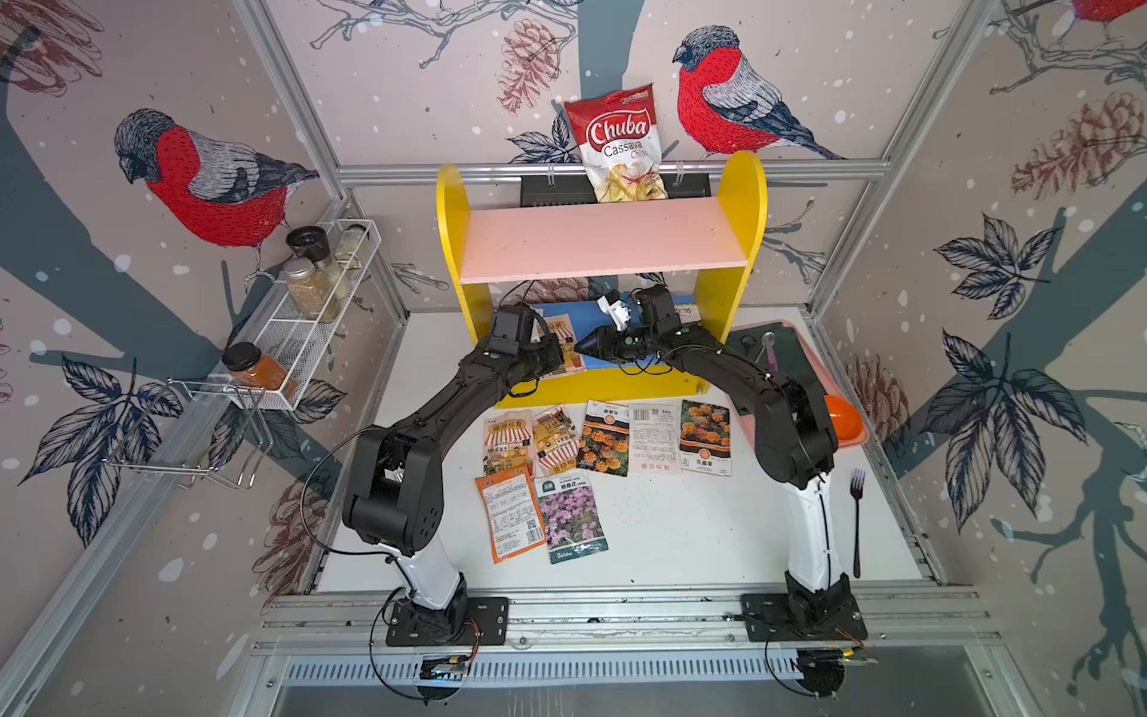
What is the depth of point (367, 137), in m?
0.913
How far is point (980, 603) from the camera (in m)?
0.768
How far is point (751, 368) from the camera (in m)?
0.635
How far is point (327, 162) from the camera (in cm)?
91.2
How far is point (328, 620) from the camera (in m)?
0.763
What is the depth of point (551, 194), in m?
0.928
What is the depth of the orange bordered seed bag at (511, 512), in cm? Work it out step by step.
True size ≈ 16.9 cm
Edges: (501, 470), (521, 554)
Size in the image = √((521 - 501)² + (554 - 470)²) = 86 px
Focal length ≈ 430 px
Distance = focal length · true size / size in the image = 430 · 16.9 / 86 = 84.5 cm
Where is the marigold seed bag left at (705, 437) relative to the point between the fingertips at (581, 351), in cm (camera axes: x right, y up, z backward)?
27.8, -19.5, -4.5
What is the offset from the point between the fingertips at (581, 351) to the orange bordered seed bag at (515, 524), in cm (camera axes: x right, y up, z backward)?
-12.9, -33.9, 7.6
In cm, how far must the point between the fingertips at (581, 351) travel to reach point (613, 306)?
12.0
